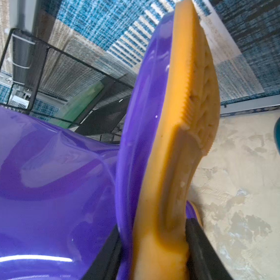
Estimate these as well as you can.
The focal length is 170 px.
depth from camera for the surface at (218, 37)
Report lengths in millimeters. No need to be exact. 238mm.
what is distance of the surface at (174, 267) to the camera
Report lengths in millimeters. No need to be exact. 67mm.
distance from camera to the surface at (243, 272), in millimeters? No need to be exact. 255mm.
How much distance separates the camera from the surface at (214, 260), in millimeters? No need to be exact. 63mm.
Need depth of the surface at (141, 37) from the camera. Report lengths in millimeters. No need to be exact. 287mm.
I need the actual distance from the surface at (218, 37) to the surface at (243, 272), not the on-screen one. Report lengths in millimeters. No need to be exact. 348mm.
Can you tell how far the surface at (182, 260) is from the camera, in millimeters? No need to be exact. 69mm.
